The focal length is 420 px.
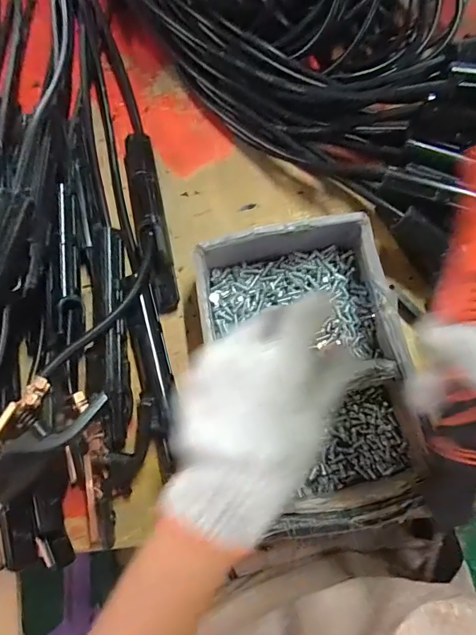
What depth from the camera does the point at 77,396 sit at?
0.375 m

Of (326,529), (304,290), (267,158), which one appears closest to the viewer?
(326,529)

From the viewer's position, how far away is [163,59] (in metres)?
0.523

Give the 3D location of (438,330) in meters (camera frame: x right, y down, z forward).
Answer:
(0.112, 0.007, 0.237)

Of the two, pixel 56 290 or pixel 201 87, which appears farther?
pixel 201 87

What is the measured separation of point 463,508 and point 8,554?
1.254 feet

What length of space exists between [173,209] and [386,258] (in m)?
0.243

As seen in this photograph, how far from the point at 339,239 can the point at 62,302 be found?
0.910ft

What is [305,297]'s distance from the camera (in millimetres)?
433

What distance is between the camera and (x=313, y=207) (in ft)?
1.544

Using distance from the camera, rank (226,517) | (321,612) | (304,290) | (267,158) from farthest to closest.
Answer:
(267,158)
(304,290)
(321,612)
(226,517)

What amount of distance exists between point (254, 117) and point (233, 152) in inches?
2.02

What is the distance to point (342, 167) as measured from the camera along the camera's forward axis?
0.454m

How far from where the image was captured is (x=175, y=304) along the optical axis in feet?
1.411

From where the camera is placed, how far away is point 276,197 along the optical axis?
1.557 ft

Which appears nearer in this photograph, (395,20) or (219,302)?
(219,302)

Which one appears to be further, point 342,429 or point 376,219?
point 376,219

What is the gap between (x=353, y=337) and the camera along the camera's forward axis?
418 mm

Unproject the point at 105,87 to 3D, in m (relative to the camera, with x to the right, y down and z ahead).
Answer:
(-0.153, -0.266, 0.492)

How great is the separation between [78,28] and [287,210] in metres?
0.338

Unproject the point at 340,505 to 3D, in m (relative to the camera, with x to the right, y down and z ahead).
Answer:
(0.082, 0.150, 0.339)

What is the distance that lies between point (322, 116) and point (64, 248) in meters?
0.325

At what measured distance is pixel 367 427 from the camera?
15.30 inches
